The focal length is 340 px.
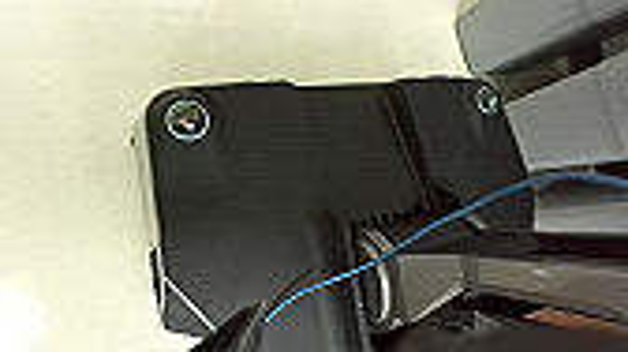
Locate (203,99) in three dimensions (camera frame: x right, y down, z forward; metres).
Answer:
(-0.149, -0.104, 0.459)

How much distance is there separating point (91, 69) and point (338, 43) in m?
0.566

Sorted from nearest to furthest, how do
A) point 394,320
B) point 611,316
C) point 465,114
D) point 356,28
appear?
1. point 611,316
2. point 394,320
3. point 465,114
4. point 356,28

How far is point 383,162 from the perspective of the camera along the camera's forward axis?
22.15 inches

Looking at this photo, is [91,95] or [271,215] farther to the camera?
[91,95]

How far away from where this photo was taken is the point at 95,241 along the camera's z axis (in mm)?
634

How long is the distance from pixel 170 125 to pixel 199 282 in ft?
0.662

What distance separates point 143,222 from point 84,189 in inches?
4.91

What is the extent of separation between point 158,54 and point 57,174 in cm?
30.9

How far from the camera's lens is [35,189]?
61.8 cm

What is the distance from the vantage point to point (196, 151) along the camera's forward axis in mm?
446

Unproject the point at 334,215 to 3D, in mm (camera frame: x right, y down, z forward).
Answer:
(30, 58, 500)

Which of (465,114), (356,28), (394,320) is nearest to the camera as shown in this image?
(394,320)

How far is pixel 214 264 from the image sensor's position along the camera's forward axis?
423mm

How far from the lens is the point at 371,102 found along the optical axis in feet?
1.979

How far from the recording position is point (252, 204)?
450 millimetres

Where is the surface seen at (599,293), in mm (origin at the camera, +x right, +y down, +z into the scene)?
(190, 78, 225)

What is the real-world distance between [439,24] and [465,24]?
3.17 inches

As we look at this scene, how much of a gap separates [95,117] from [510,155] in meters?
0.799

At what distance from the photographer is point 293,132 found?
0.489 m

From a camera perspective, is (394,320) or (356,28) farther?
(356,28)

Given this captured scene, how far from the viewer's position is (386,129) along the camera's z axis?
0.592m
